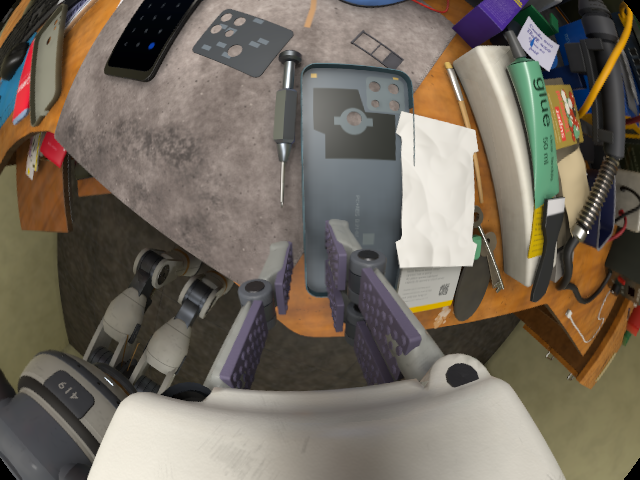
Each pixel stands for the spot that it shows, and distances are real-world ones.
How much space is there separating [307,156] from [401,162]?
65 mm

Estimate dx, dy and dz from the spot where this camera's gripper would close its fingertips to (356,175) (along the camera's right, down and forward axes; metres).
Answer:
(0.030, -0.059, 0.022)

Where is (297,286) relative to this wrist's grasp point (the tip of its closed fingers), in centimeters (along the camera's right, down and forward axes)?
(-1.1, 2.0, 4.6)

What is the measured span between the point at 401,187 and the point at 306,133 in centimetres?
7.5

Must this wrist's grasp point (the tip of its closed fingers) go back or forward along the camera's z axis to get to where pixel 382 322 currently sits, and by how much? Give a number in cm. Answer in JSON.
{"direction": "back", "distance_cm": 6.3}

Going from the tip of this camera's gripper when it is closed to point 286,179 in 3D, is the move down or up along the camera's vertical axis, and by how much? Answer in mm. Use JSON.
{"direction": "up", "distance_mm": 56}

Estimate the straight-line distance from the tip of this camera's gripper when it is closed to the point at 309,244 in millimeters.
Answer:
36

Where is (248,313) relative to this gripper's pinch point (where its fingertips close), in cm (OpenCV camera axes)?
(-2.0, 1.1, -5.1)

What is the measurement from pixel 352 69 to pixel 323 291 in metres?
0.163

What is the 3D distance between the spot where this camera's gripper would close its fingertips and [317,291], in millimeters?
51

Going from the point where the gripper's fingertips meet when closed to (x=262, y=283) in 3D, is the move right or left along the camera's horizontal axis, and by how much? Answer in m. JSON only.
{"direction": "left", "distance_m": 0.018}

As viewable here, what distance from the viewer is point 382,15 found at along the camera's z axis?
11.5cm

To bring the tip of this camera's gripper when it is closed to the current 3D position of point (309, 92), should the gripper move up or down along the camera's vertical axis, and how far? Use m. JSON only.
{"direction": "up", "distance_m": 0.113}

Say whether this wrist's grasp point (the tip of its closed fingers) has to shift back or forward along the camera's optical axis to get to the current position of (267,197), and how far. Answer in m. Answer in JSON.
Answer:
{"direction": "forward", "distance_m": 0.024}

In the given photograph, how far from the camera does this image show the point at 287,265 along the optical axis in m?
0.116

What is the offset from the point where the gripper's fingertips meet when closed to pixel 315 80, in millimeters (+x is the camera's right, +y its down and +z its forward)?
(3, -121, 1)

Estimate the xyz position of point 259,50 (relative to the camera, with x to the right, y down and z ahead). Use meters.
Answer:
(-0.042, -0.133, 0.122)

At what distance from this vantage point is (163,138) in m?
0.137

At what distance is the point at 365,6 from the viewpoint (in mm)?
110

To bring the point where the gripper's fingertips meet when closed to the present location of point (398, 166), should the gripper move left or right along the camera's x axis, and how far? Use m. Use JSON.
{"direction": "right", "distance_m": 0.060}
